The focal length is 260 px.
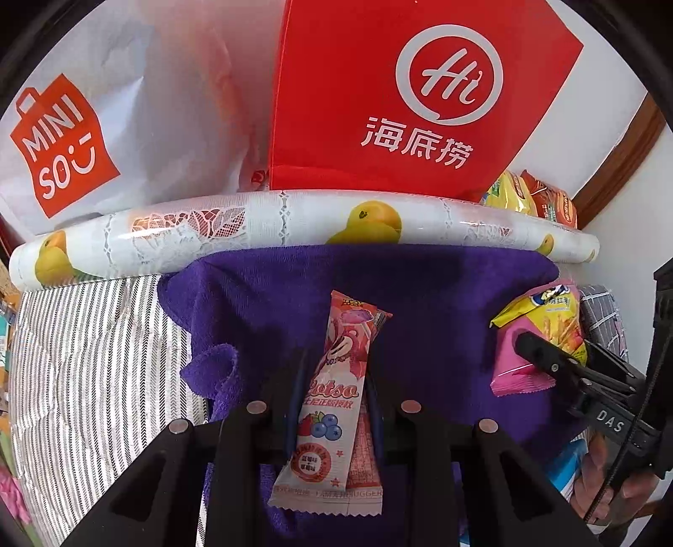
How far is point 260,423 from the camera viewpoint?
69 mm

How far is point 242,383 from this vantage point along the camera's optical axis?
0.113 meters

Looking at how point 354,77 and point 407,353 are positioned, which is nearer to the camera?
point 354,77

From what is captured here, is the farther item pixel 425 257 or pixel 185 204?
pixel 425 257

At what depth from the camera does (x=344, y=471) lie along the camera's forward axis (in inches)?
2.72

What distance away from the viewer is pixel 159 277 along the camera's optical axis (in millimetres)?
168

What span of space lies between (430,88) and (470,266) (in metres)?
0.154

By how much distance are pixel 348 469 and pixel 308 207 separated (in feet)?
0.460

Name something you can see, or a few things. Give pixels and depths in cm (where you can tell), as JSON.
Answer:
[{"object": "red paper bag", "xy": [412, 97], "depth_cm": 13.3}, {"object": "duck-print roll", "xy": [295, 232], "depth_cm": 15.6}, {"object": "white Miniso bag", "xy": [84, 126]}, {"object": "long pink Lotso snack bar", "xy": [337, 391], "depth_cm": 9.4}, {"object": "purple towel", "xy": [429, 295], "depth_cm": 20.5}]

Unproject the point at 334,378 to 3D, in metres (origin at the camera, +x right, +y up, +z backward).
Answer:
(0.001, -0.035, -0.100)

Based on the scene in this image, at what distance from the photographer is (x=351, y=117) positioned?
0.148 m

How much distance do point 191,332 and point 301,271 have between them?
0.259ft

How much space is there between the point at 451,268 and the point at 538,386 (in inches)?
4.86

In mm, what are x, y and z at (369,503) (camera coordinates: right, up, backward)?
(12, -66, -60)

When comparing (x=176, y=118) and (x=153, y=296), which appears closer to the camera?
(x=176, y=118)

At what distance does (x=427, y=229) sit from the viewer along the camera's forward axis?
180 millimetres

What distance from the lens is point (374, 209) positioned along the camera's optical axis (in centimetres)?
16.4

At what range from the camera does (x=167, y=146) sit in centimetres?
11.7
